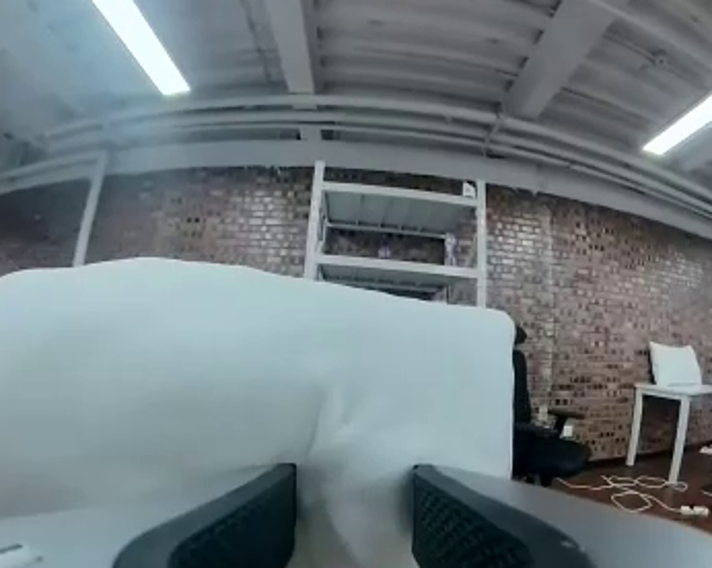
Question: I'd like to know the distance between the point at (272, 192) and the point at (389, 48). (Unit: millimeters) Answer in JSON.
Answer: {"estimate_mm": 1375}

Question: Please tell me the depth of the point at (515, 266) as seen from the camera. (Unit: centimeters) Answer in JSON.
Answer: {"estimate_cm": 233.1}

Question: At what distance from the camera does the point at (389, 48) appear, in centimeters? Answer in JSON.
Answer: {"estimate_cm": 191.0}

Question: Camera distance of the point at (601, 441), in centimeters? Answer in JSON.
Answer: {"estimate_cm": 204.4}

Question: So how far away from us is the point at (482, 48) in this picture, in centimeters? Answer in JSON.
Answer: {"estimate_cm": 179.0}

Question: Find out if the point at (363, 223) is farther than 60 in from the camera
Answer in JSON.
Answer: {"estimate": true}

